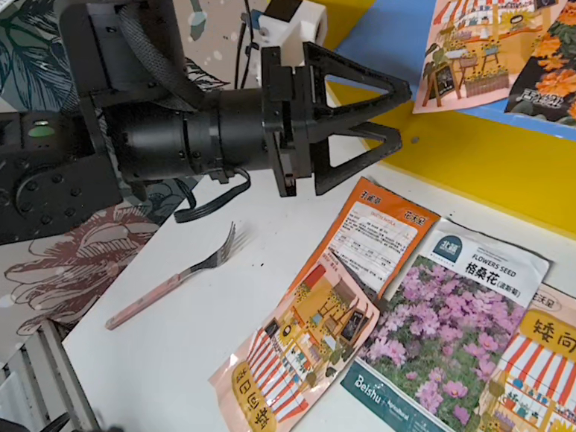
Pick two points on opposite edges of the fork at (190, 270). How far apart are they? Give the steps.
Physical size ~ 16.7 cm
Edge pixels: (128, 319), (234, 238)
Size in the image = sqrt((234 - 128)**2 + (319 - 238)**2) = 133 px
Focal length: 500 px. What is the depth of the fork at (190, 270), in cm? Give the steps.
Depth = focal length * physical size / size in the image = 500 * 16.7 / 133 = 62.8 cm
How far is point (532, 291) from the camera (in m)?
0.407
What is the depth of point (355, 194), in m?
0.567
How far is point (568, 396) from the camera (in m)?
0.352
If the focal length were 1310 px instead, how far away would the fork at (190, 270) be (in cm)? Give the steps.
Depth = focal length * physical size / size in the image = 1310 * 16.7 / 133 = 164.5 cm
